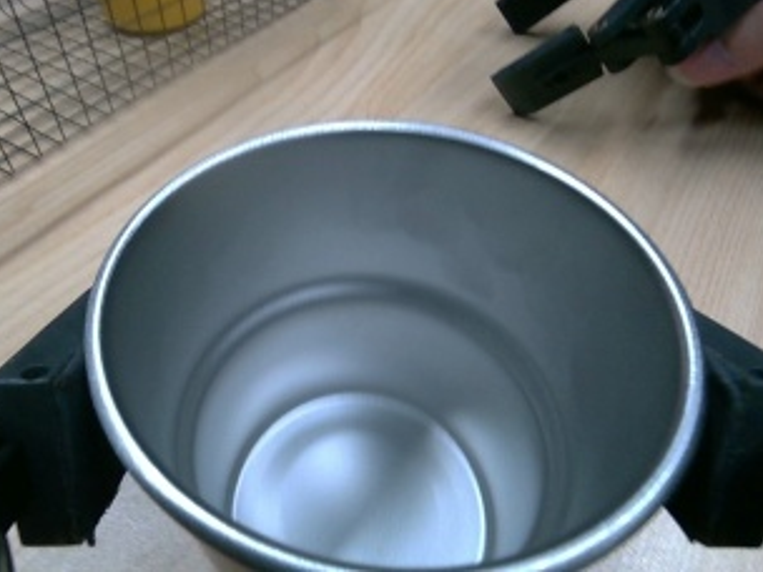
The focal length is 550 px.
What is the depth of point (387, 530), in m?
0.104
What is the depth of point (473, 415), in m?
0.107
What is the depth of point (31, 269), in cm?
19.1
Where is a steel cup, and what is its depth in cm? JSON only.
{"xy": [392, 347], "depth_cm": 11.2}
